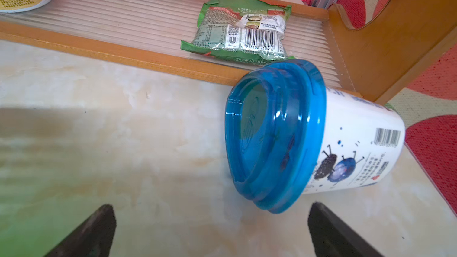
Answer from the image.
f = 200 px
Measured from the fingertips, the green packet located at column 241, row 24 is 20.4cm away.
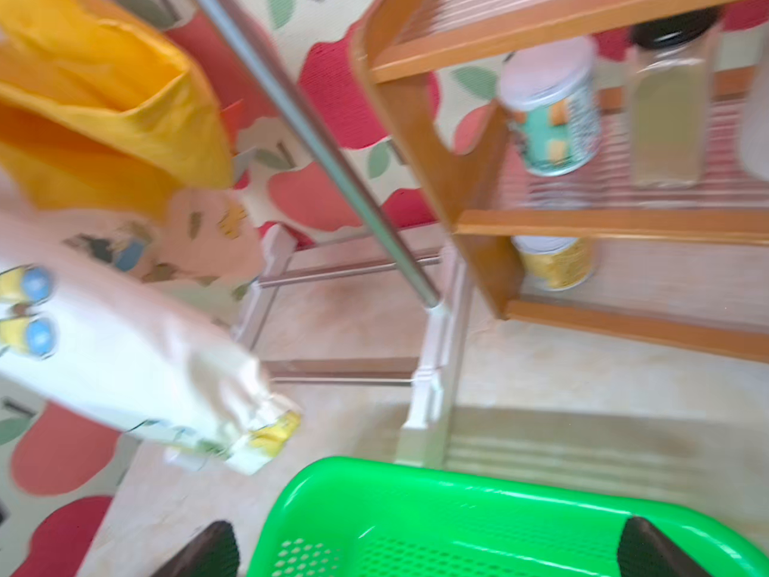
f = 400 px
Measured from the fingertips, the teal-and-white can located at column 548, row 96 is 27.1cm away.
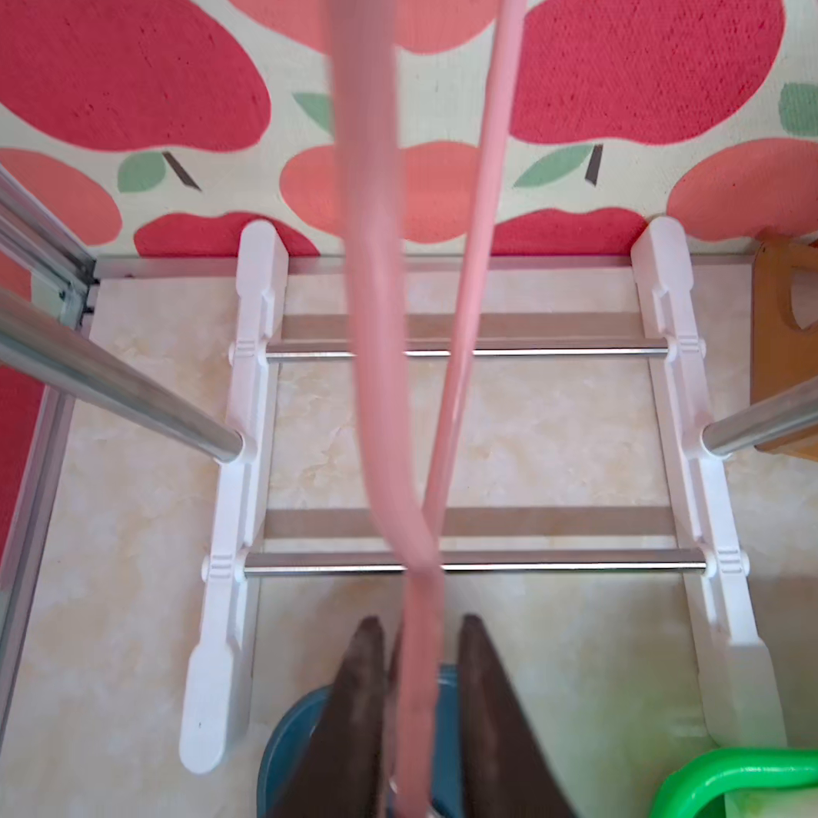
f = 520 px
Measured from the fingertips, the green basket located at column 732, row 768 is 30.5cm away.
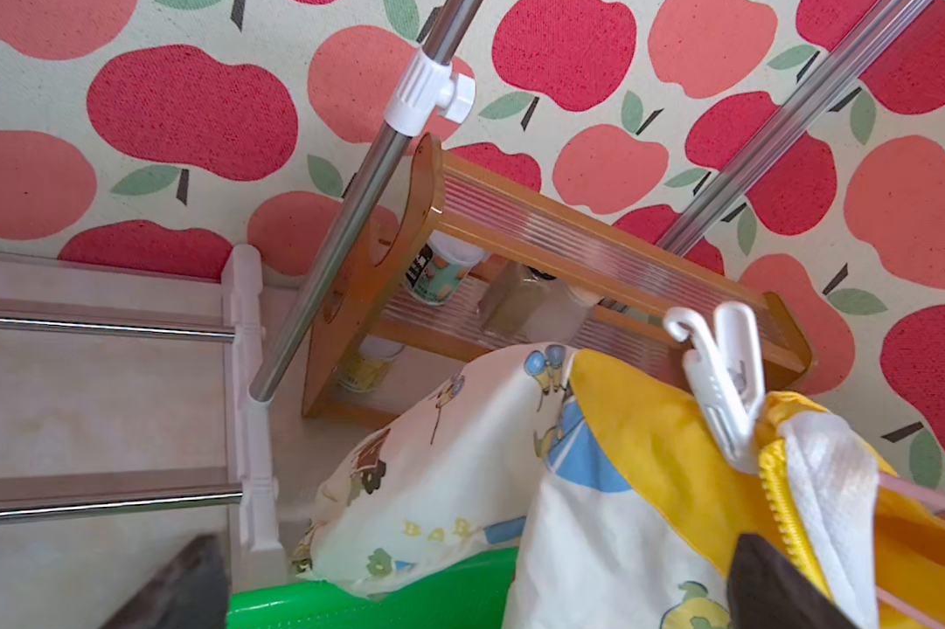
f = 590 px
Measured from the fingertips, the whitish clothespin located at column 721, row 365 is 14.3cm away.
